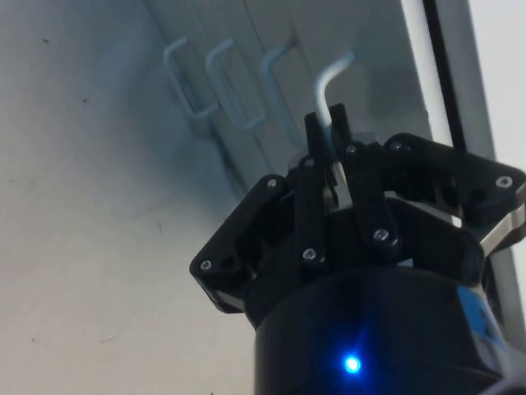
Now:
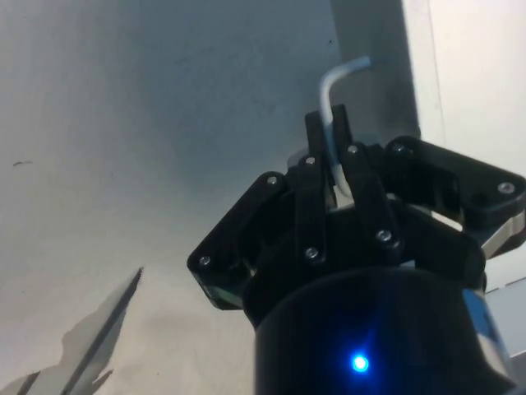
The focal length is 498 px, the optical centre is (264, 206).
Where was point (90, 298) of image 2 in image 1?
out of view
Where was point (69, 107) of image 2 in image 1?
out of view
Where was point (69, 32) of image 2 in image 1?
out of view
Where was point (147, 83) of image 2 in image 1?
out of view
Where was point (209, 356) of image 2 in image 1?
out of view
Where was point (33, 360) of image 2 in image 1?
out of view
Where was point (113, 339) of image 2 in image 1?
out of view
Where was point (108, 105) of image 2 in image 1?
out of view
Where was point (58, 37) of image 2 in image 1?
out of view
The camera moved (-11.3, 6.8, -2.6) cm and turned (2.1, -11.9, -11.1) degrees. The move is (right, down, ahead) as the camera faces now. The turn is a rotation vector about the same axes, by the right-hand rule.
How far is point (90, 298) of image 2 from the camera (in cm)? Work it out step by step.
Same point in image 1: out of view, so can't triangulate
Depth by eye ~ 51.9 cm
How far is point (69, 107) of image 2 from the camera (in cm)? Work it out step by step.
Same point in image 1: out of view, so can't triangulate
Depth by eye ~ 45.6 cm
